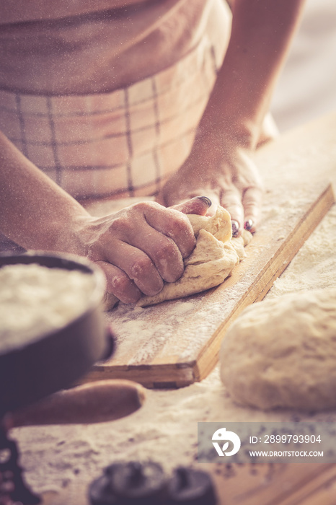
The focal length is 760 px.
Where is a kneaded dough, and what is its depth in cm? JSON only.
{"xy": [205, 257], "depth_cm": 77.0}
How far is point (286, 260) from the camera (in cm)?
83.3
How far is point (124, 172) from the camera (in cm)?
101.5
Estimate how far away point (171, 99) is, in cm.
101.1
